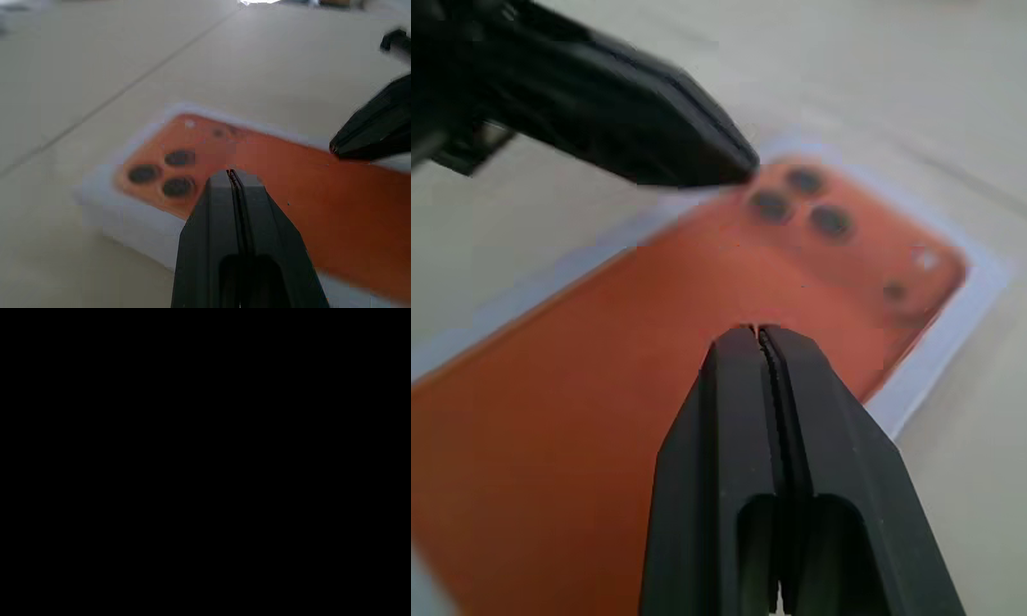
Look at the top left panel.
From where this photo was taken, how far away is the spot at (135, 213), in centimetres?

11.0 centimetres.

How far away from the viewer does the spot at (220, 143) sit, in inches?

5.7 inches.

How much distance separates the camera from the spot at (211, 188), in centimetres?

7.6 centimetres.

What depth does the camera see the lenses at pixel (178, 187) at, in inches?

4.6 inches.

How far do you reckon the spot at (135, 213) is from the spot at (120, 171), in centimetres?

2.7 centimetres.

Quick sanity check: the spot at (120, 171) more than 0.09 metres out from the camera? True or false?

True.

